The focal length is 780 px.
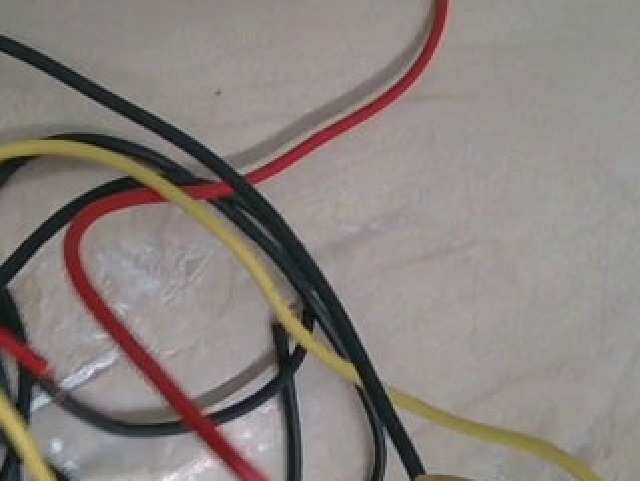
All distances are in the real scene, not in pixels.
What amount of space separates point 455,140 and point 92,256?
112mm

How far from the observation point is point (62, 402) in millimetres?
164

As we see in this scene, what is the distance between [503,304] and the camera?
0.794 feet

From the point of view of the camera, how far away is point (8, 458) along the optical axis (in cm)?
15.5

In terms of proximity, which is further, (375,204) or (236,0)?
(375,204)

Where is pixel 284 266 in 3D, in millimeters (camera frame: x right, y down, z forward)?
(-9, 6, 195)

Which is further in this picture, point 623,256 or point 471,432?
point 623,256

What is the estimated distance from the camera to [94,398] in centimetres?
17.1

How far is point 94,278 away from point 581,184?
6.42 inches

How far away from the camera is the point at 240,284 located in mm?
190

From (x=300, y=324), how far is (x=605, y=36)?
5.87 inches

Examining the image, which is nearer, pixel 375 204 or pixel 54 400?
pixel 54 400

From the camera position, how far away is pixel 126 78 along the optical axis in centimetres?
17.2

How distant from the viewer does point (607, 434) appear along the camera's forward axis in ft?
0.894

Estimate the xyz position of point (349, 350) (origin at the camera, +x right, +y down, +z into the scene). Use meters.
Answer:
(0.007, 0.027, 0.195)

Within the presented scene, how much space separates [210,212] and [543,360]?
0.412ft

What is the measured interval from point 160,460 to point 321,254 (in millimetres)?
65

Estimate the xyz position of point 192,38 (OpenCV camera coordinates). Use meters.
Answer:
(-0.030, -0.047, 0.180)

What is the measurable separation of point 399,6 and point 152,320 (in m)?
0.109

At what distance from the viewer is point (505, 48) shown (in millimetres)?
238

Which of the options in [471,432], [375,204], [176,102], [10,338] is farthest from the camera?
[471,432]

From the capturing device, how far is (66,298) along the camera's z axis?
0.166 metres

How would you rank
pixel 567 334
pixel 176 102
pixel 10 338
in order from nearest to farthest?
1. pixel 10 338
2. pixel 176 102
3. pixel 567 334
